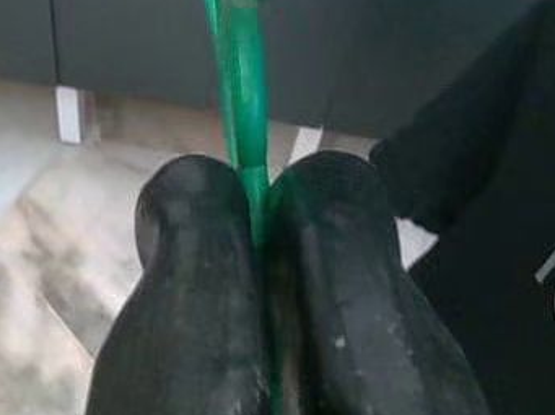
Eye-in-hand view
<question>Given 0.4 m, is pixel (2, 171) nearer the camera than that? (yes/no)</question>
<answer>No.</answer>
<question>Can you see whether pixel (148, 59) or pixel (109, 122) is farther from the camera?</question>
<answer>Pixel (109, 122).</answer>
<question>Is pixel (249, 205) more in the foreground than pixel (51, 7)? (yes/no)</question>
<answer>Yes.</answer>
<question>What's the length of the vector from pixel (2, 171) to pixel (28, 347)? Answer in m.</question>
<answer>0.312 m.</answer>
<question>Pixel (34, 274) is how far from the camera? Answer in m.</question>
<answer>0.930 m.</answer>
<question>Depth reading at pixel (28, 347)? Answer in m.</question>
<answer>0.865 m.</answer>
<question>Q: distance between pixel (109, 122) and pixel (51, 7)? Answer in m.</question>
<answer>0.364 m.</answer>
